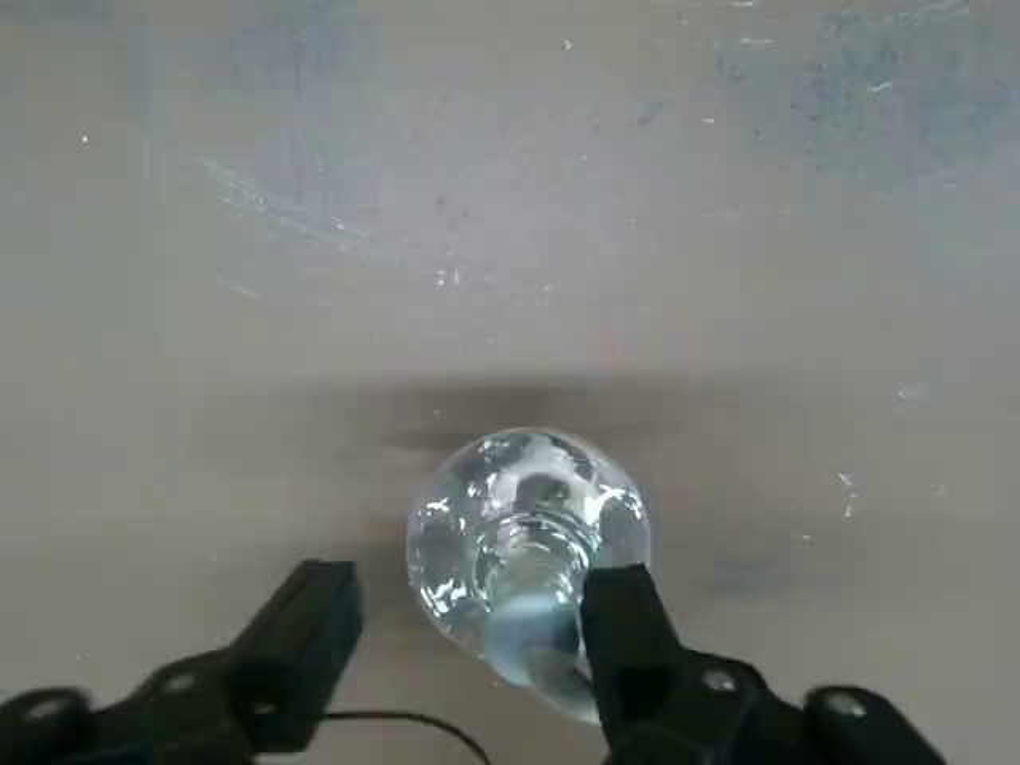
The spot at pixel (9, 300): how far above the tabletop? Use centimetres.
Relative to the tabletop, the height of the spot at pixel (9, 300) is 0.0 cm.
